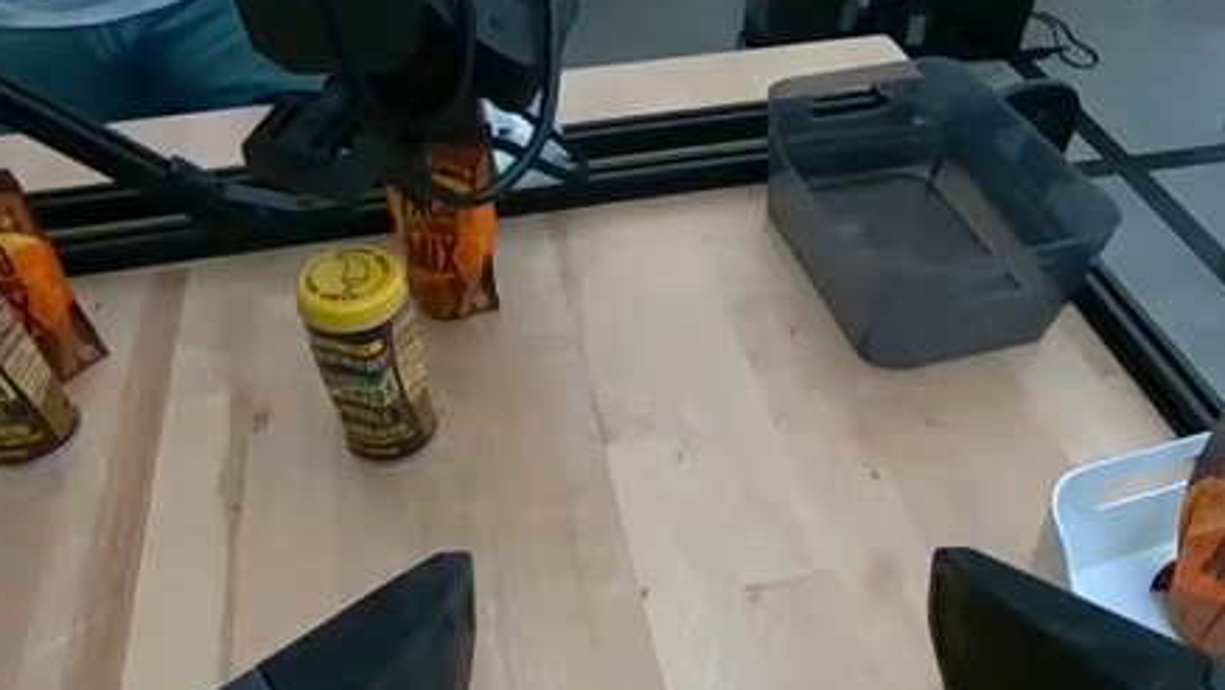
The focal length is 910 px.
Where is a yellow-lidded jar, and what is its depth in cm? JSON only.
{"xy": [360, 315], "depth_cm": 40.0}
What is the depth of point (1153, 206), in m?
2.023
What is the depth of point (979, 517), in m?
0.448
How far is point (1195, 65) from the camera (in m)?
2.431
